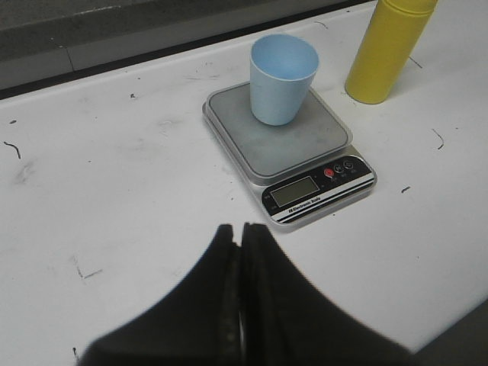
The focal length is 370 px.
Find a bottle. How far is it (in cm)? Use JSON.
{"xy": [399, 20], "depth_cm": 43.7}
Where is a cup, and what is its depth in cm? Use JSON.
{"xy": [284, 60], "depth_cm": 43.9}
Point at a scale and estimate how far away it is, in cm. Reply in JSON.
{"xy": [302, 169], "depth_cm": 43.1}
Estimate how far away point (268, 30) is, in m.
0.63
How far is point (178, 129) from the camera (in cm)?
48.5
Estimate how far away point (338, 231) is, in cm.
41.6
